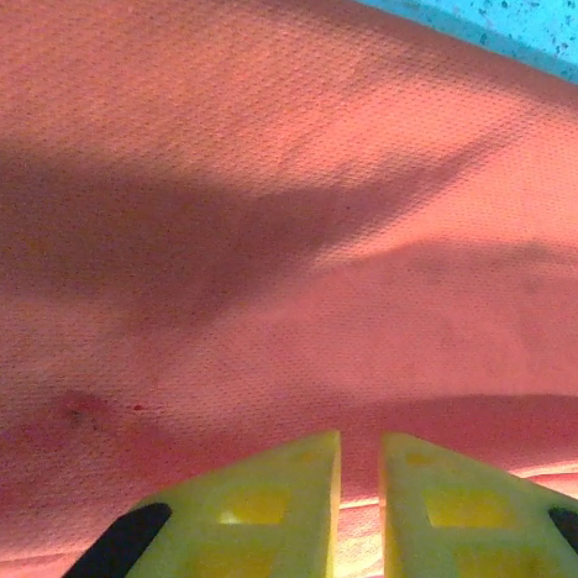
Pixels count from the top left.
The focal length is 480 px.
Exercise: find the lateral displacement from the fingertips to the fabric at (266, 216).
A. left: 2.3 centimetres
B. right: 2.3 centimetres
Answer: A. left: 2.3 centimetres
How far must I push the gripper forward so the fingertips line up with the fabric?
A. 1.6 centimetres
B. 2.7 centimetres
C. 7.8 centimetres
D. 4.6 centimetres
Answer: D. 4.6 centimetres
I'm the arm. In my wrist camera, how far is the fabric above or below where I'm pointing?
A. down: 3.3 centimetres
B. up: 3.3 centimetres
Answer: B. up: 3.3 centimetres
